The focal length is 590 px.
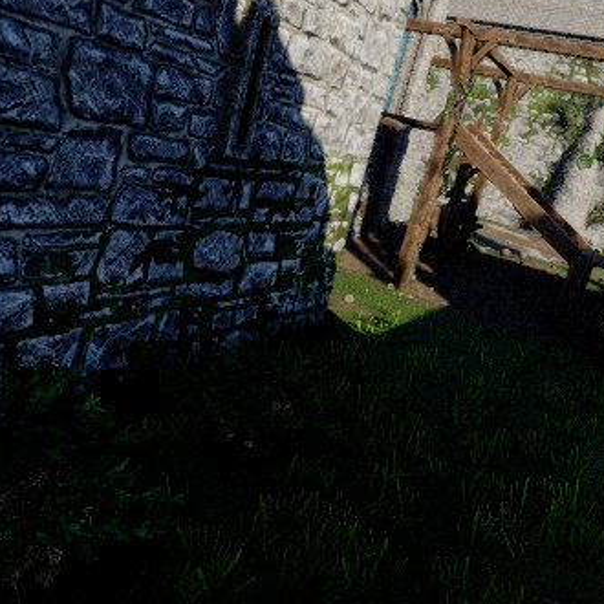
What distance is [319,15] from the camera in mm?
9130

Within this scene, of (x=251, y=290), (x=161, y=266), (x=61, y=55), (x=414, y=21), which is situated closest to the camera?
(x=61, y=55)

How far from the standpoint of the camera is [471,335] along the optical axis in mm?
15390

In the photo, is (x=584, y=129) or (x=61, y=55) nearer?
(x=61, y=55)

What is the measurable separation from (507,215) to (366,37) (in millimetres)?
35635

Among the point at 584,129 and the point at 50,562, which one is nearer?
the point at 50,562

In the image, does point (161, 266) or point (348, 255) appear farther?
point (348, 255)

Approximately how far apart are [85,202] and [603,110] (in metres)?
41.3

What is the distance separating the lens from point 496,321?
57.7 ft

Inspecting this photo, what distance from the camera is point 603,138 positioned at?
3898 cm

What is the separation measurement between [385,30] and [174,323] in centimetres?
686

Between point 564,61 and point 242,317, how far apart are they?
3911cm

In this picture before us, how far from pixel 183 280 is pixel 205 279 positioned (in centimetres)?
51

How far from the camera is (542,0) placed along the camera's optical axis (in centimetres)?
3974

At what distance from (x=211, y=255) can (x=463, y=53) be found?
11159mm

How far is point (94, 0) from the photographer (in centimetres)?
591

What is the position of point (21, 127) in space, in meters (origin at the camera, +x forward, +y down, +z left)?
(5.77, -1.74, 2.79)

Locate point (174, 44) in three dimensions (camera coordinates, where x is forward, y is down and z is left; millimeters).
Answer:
(6972, -3113, 1539)

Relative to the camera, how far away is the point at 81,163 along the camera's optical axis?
6510 millimetres

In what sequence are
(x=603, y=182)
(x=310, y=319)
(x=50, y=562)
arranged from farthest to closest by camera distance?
(x=603, y=182) → (x=310, y=319) → (x=50, y=562)

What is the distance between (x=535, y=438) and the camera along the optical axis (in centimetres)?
930

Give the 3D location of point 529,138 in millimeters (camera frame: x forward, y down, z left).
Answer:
(41757, -11869, -16419)

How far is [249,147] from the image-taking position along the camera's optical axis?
28.5 feet
